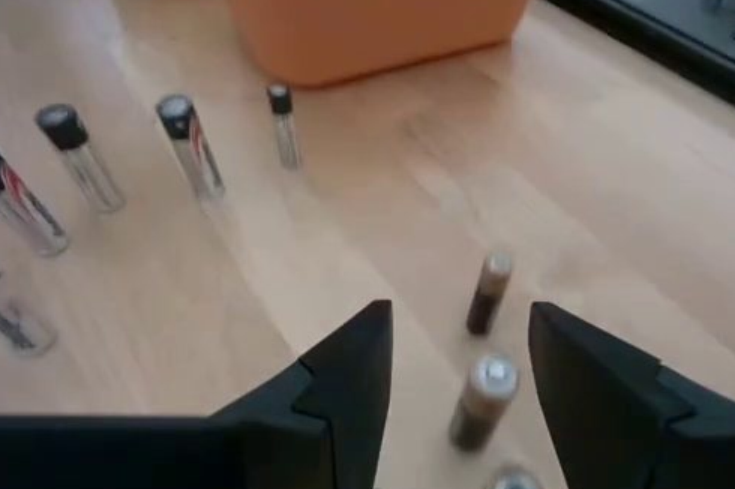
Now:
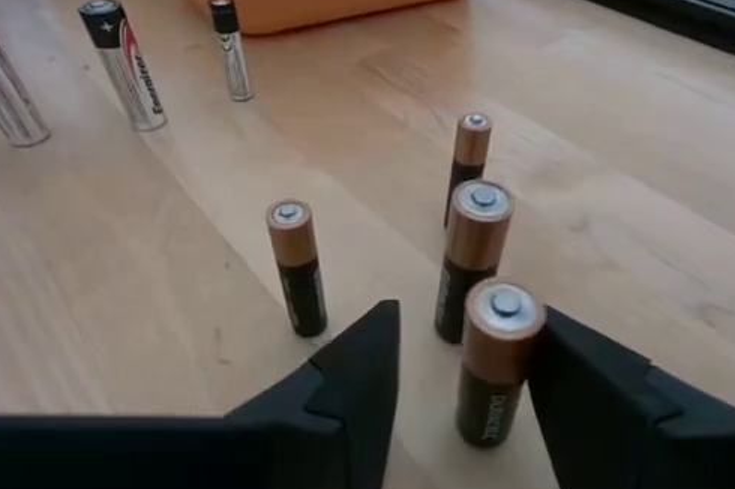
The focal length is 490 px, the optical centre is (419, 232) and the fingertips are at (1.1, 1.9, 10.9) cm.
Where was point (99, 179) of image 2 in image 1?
[169, 254]
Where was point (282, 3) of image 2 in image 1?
[333, 61]
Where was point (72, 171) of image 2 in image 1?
[146, 243]
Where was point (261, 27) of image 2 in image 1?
[312, 81]
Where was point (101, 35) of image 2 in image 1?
[174, 131]
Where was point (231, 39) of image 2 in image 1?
[285, 120]
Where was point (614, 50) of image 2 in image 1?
[648, 114]
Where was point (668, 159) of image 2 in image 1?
[682, 257]
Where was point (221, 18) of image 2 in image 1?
[277, 103]
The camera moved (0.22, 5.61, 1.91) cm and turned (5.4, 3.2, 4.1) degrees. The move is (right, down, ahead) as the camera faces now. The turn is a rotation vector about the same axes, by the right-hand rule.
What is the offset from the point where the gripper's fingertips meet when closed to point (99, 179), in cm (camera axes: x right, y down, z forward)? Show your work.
Same point in image 1: (169, 254)
Lens distortion: small
Without the rotation = (169, 254) rotated by (-5.4, -3.2, -4.1) degrees = (135, 322)
Shift in y = 322 - 179 = 143 px
Pixels from centre = 322 - 232 = 90 px
Depth = (focal length * move down - pixels from centre * move ahead) / shift = (490 * 5.61 - 90 * 1.91) / 143 = (2748.9 - 171.9) / 143 = 2577 / 143 = 18.0 cm
Right of the camera ~ -11.9 cm
Down from the camera ~ -2.0 cm
Offset = (right, down, depth) - fingertips = (-11.9, -2.0, 18.0) - (1.1, 1.9, 10.9) = (-13.0, -3.9, 7.1) cm
Would the fingertips close on that exact spot? no
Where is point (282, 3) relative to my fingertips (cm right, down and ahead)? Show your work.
Same point in image 1: (333, 61)
Lens distortion: small
Without the rotation = (333, 61) rotated by (-5.4, -3.2, -4.1) degrees = (297, 117)
Shift in y = 117 - 3 = 114 px
Pixels from centre = 117 - 232 = -115 px
Depth = (focal length * move down - pixels from centre * move ahead) / shift = (490 * 5.61 - (-115) * 1.91) / 114 = (2748.9 - (-219.65)) / 114 = 2968.55 / 114 = 26.0 cm
Right of the camera = (x - centre x) * depth / focal length = (282 - 419) * 26.0 / 490 = -7.3 cm
Down from the camera = (y - centre y) * depth / focal length = (3 - 232) * 26.0 / 490 = -12.2 cm
Offset = (right, down, depth) - fingertips = (-7.3, -12.2, 26.0) - (1.1, 1.9, 10.9) = (-8.4, -14.1, 15.1) cm
Would the fingertips close on that exact spot? no
